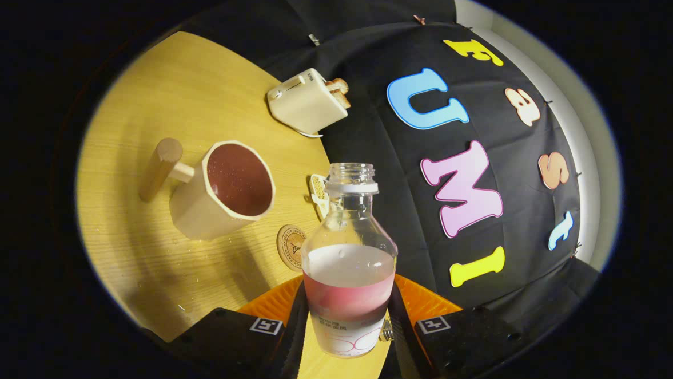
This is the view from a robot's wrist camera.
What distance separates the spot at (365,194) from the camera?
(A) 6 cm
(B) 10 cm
(B) 10 cm
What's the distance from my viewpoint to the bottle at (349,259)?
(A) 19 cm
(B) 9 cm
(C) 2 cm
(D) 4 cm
(B) 9 cm
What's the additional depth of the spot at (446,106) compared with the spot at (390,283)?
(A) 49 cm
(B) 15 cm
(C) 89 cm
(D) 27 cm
(A) 49 cm
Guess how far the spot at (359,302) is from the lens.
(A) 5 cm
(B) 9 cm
(B) 9 cm
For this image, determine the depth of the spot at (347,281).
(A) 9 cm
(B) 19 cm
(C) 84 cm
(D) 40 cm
(A) 9 cm
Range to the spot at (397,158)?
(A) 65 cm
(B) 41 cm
(A) 65 cm
